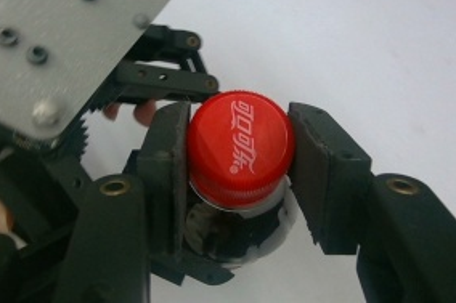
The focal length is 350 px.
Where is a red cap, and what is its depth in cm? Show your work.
Pixel: (240, 133)
Opposite edges: (240, 92), (240, 207)
Apparent size = 207 - 92 = 115 px
Real size: about 3.0 cm
Depth = focal length * real size / apparent size = 350 * 3.0 / 115 = 9.1 cm
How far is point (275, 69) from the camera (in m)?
0.330
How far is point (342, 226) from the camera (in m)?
0.077
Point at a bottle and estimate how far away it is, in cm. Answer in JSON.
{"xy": [240, 218], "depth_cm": 12.0}
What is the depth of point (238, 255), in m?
0.127
